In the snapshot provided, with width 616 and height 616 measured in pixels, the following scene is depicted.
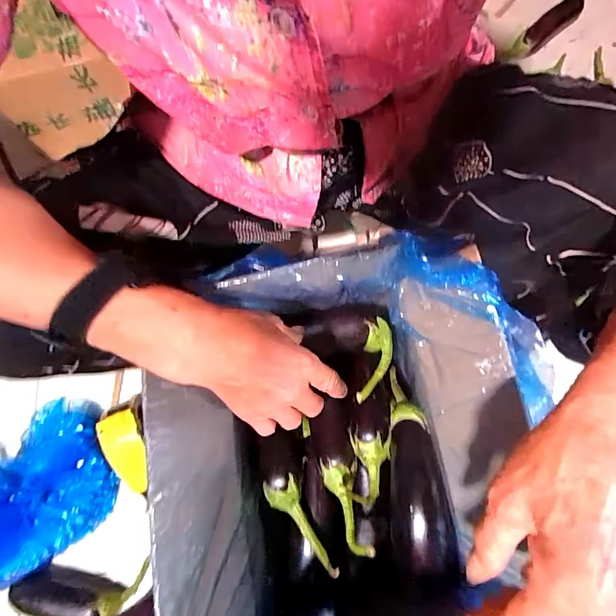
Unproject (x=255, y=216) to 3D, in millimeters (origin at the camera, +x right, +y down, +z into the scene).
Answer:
(-56, -102, 479)

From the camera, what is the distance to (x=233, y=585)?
12.59 inches

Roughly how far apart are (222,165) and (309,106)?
0.13m

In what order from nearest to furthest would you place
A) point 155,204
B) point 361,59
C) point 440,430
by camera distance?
1. point 361,59
2. point 440,430
3. point 155,204

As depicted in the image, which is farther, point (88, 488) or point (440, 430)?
point (88, 488)

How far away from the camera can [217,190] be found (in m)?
0.44

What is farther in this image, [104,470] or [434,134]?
[104,470]

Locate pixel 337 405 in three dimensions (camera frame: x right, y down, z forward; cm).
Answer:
(3.3, 10.0, 40.3)

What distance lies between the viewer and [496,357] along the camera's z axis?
317 millimetres

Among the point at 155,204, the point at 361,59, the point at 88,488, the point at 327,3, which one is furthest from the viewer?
the point at 88,488

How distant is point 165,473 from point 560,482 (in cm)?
26.4

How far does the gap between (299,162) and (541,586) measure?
0.37m

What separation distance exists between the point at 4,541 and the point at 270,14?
0.66 meters

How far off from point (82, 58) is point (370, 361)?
0.68 m

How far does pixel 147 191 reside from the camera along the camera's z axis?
41.8cm

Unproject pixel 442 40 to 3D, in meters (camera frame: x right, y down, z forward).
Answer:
(0.099, -0.190, 0.292)

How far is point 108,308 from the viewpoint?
0.869 ft

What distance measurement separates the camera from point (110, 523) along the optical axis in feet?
2.12

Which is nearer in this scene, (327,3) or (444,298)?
(327,3)

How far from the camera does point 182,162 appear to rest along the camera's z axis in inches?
16.83

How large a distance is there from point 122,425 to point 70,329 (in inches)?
14.79

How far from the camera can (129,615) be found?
0.58m

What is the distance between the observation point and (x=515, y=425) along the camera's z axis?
30.2 cm
